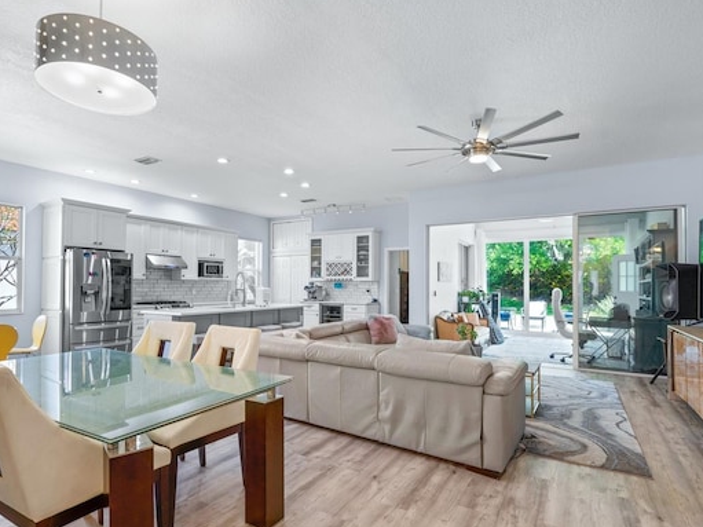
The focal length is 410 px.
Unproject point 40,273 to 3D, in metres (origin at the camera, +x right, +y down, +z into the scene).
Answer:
(-4.40, 0.14, 5.48)

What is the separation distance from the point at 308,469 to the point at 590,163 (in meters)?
5.34

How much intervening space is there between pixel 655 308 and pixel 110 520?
6328 millimetres

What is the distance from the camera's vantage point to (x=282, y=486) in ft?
6.89

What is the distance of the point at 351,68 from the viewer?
10.2 feet

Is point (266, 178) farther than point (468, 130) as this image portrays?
Yes

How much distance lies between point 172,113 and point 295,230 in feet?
19.1

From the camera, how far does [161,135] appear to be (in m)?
4.38

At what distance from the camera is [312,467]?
2.72 metres

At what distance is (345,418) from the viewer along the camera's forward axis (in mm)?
3258

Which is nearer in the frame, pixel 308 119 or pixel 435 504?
pixel 435 504

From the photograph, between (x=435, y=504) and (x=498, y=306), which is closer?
(x=435, y=504)

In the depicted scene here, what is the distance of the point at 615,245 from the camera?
5857 millimetres

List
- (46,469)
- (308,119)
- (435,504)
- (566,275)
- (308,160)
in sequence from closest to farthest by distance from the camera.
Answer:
(46,469), (435,504), (308,119), (308,160), (566,275)

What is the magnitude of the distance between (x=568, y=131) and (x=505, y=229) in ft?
21.4

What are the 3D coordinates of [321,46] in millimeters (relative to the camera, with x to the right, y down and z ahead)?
(-215, -1484, 2815)

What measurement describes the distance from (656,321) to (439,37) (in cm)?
491

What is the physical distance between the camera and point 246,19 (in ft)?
8.26

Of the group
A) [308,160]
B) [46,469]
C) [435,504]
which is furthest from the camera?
[308,160]

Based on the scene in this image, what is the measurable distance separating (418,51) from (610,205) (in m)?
4.33

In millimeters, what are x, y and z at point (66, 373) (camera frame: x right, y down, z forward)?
(-1635, 631, 2214)

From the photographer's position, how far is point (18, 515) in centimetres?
136

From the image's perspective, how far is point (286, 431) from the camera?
3386mm
